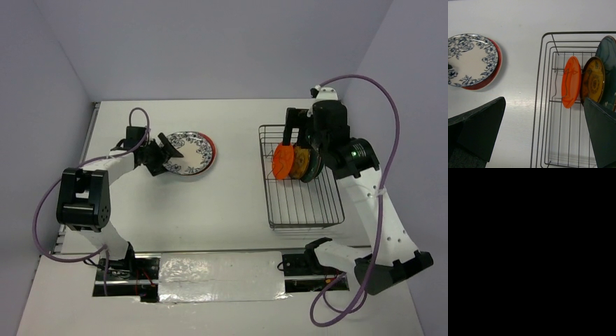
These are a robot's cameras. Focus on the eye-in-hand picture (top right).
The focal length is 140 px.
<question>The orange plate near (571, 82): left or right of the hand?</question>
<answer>right</answer>
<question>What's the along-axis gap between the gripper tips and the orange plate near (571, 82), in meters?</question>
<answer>0.163 meters</answer>
